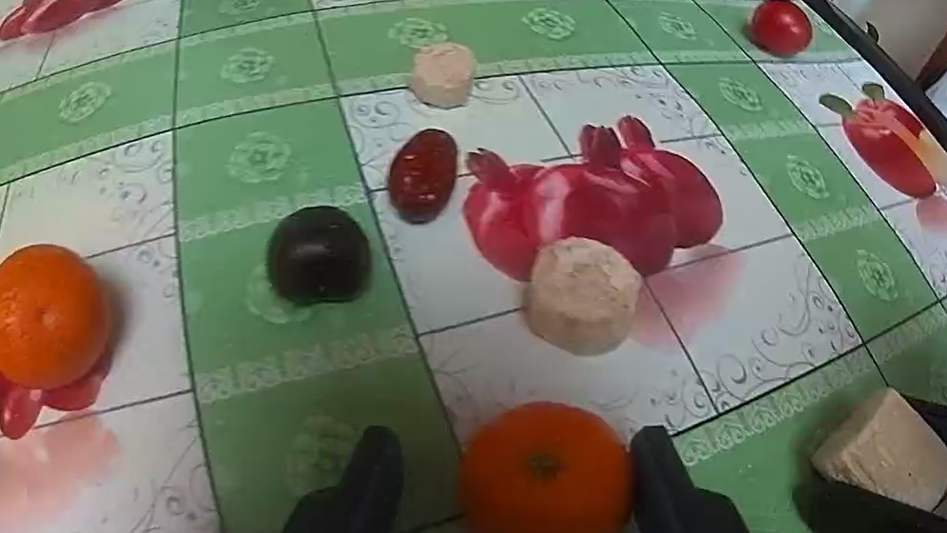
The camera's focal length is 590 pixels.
Operator: Suppose a caption reads 'the pale cylinder chunk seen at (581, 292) appears on the right side of the dark round fruit seen at (318, 249)'. Is the caption correct?
Robot: yes
Operator: After trading the spots of the dark round fruit seen at (318, 249) and the pale cylinder chunk, which way would the dark round fruit seen at (318, 249) have moved in the picture, right or left?
Robot: right
